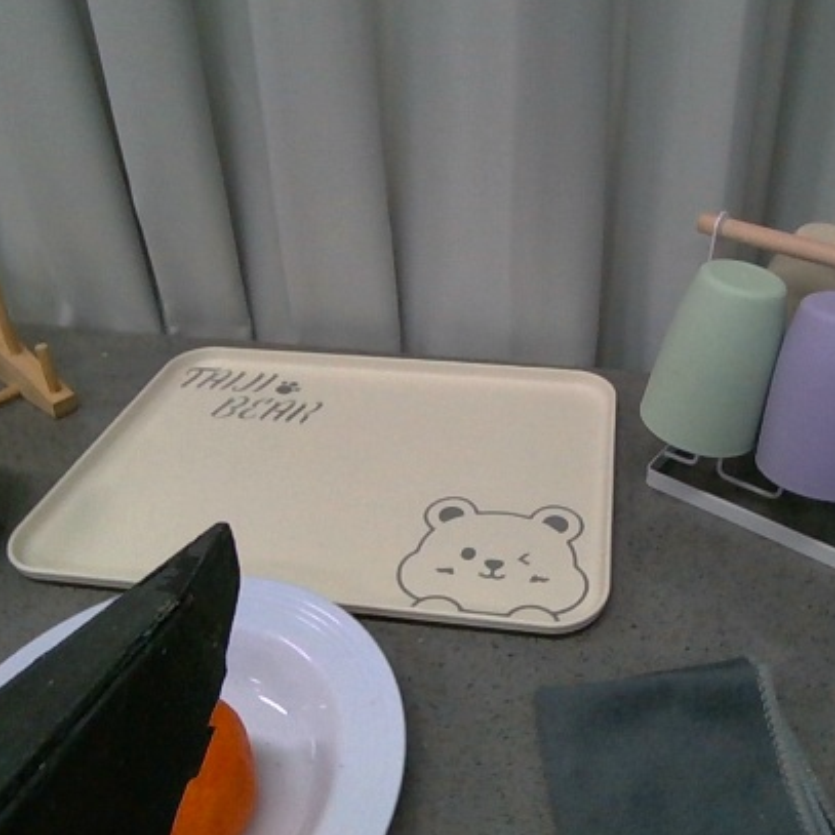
<question>In a list sorted by increasing x-coordinate, would an object exactly at the image centre come after or before the grey cloth at (686, 751)?</question>
<answer>before</answer>
<question>Suppose the image is mirrored across its horizontal midline. Is the grey cloth at (686, 751) then left or right of centre?</question>
<answer>right</answer>
<question>Suppose the picture were reflected as in a mirror. Where would the gripper sit relative to the orange at (216, 807), left or right?</question>
<answer>left</answer>
